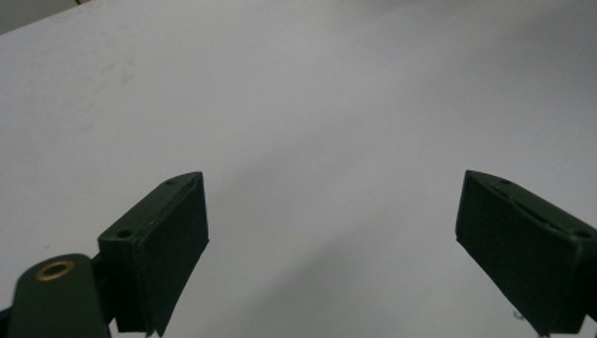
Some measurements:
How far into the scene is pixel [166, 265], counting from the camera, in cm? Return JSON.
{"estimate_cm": 7.3}
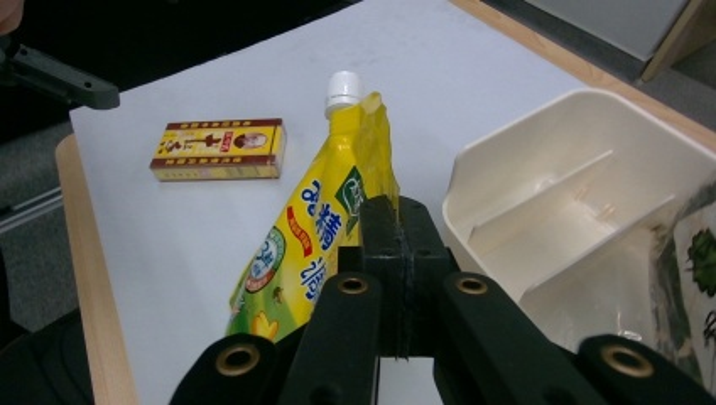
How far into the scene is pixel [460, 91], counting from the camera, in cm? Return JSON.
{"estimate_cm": 40.2}
